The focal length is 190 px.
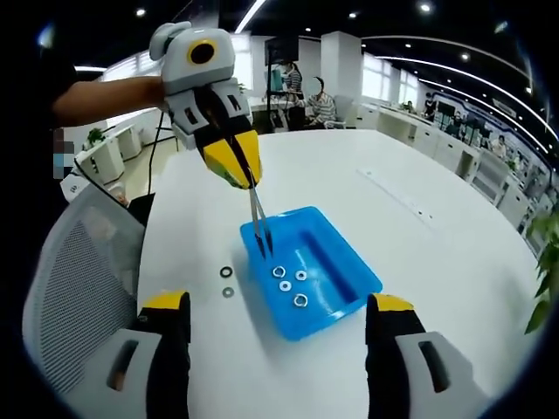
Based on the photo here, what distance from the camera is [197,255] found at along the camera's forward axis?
0.902 ft

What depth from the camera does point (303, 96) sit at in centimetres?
199.5

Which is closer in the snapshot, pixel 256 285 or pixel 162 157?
pixel 256 285

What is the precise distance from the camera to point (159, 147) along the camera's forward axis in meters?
3.237

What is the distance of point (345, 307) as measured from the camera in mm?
161

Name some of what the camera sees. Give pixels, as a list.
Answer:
- tweezers (257,212)
- grey mesh chair (70,262)

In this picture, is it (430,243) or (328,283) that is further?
(430,243)

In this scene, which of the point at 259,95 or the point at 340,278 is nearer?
the point at 340,278

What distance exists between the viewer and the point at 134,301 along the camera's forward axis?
0.705 feet

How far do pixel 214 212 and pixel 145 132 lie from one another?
176.62 inches

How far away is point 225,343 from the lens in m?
0.171

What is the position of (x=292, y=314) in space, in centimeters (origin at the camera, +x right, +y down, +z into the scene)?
(1.4, 12.4, 20.2)

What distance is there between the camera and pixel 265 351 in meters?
0.166

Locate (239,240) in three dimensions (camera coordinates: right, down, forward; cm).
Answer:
(-6.9, 4.6, 30.3)

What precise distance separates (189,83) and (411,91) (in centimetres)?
669.5

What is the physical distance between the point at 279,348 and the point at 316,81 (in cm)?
246.5

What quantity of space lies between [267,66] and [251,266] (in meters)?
2.069

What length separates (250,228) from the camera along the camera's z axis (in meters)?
0.258
